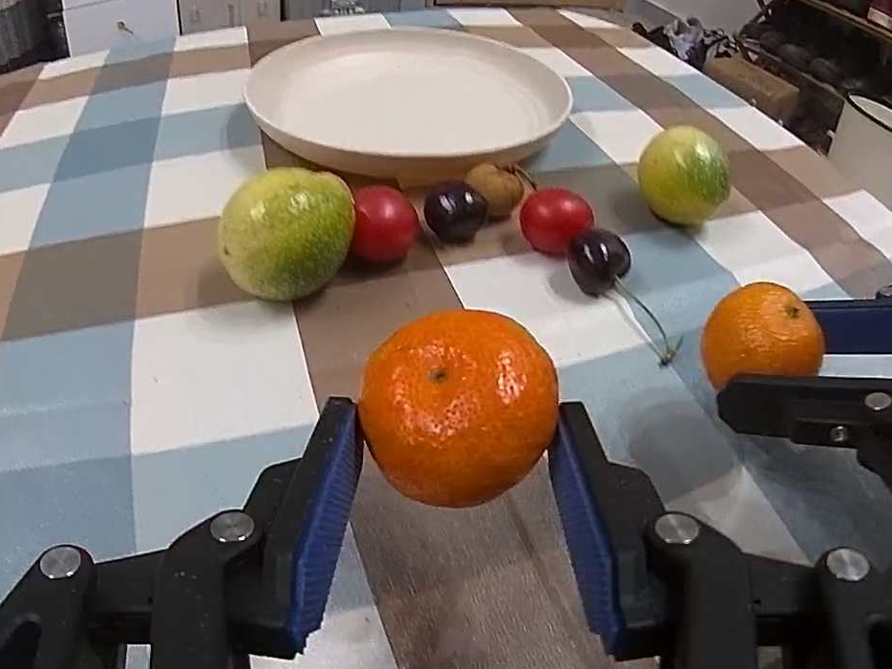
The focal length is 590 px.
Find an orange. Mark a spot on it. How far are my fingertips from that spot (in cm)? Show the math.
Where the fingertips would meet: pixel (453, 415), depth ≈ 13.1 cm
Orange: pixel (461, 395), depth ≈ 10.6 cm
Ahead = object depth - fingertip depth = 10.6 - 13.1 = -2.5 cm
Right of the fingertips ≈ 0.2 cm
Down from the fingertips ≈ -1.0 cm
Total distance = √(ahead² + right² + down²) = √((-2.5)² + 0.2² + (-1.0)²) = 2.7 cm
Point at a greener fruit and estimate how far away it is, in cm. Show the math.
Position in the image: (286, 227)
Opposite edges: (273, 300), (297, 168)
Size in pixels = √((297 - 273)² + (300 - 168)²) = 134 px
True size ≈ 4.8 cm
Distance from the camera = focal length × true size / size in pixels = 590 × 4.8 / 134 = 21.1 cm
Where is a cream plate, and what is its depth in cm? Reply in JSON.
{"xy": [409, 102], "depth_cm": 36.5}
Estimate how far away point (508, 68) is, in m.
0.395
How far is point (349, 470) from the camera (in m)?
0.104
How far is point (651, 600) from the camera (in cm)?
6.8
